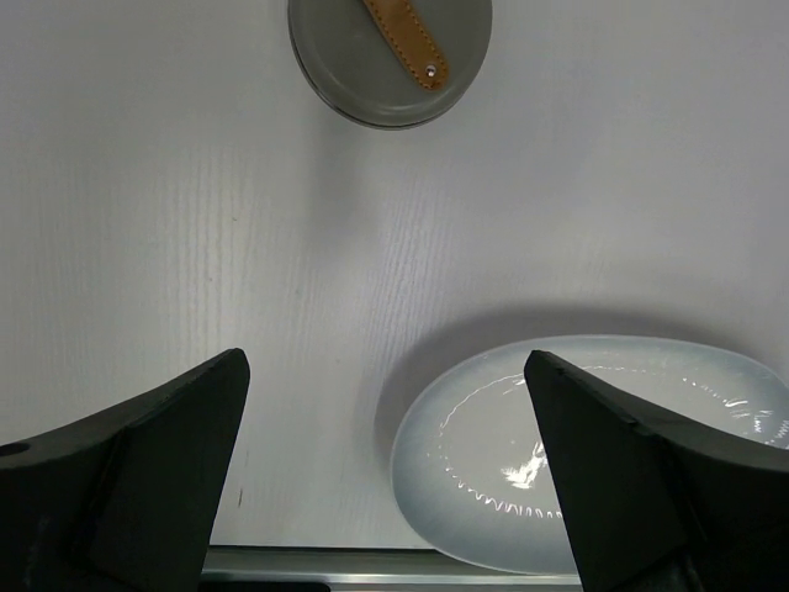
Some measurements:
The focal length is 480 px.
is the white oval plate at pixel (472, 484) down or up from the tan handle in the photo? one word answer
down
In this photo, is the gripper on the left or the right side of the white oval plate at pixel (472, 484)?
left
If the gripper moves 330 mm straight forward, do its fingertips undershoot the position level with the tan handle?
no
